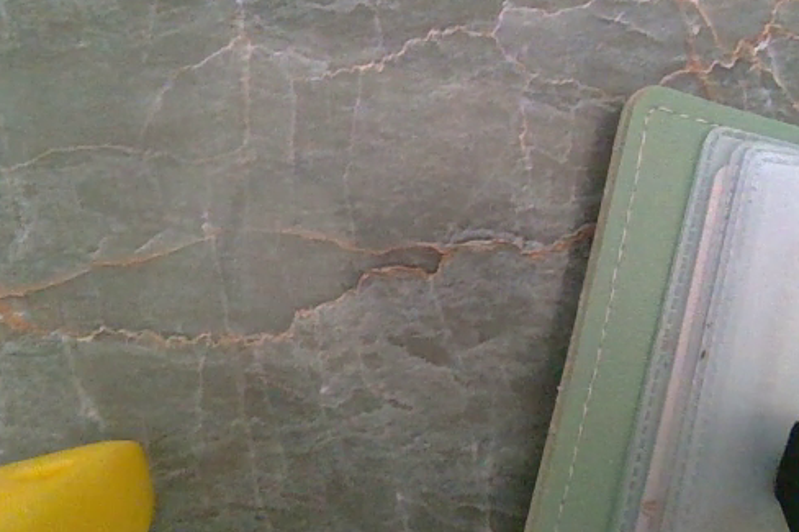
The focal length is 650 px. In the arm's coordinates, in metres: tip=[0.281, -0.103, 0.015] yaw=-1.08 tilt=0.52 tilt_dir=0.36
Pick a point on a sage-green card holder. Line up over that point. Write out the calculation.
Sage-green card holder: at (608, 364)
Going straight down, the gripper lands at: (460, 442)
Offset right in the picture: about 0.022 m
Offset up in the picture: about 0.012 m
Picture right, in the arm's axes = (cos(yaw), sin(yaw)) = (cos(-1.08), sin(-1.08)) = (0.471, -0.882)
Picture up, in the arm's axes = (-sin(yaw), cos(yaw)) = (0.882, 0.471)
Move = offset right * picture right + offset up * picture up = 0.022 * (0.471, -0.882) + 0.012 * (0.882, 0.471) = (0.021, -0.014) m
Goal = tip + move = (0.281, -0.103) + (0.021, -0.014) = (0.302, -0.117) m
Distance to move = sqrt(0.021^2 + (-0.014)^2) = 0.025 m
Lined up before moving (within 0.02 m)? 0.025 >= 0.02, so no
